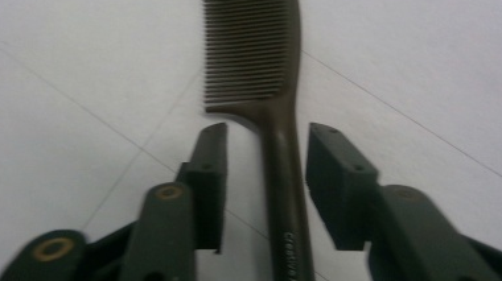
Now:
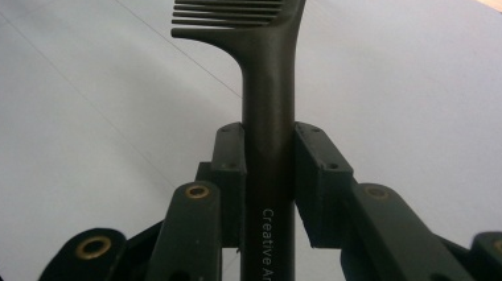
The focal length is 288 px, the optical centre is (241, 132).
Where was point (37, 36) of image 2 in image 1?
out of view
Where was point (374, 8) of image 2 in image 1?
out of view
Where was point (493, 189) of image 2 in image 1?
[484, 18]
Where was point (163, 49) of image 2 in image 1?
out of view
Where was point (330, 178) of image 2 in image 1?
on the gripper
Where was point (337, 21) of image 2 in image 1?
out of view
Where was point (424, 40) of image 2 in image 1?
out of view
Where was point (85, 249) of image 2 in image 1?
on the gripper
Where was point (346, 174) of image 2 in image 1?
on the gripper
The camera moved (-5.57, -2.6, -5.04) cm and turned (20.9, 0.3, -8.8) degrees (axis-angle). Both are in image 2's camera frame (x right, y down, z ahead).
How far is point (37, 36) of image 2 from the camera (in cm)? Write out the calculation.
Match in image 1: out of view, so can't triangulate
Estimated depth ≈ 26.8 cm
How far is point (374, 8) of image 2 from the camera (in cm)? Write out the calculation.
Match in image 1: out of view, so can't triangulate
Estimated depth ≈ 31.7 cm
